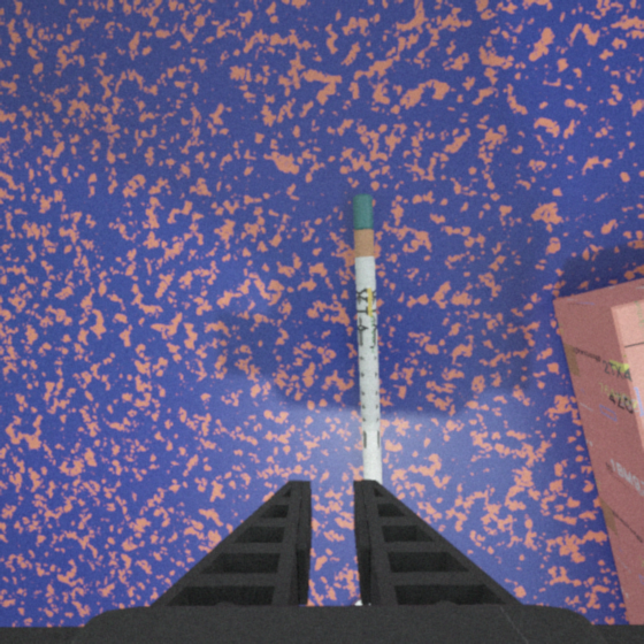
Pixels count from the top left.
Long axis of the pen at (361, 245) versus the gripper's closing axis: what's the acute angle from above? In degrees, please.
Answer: 88°
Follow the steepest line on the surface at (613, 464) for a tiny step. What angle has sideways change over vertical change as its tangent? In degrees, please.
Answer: 0°
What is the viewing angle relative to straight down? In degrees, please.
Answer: 10°
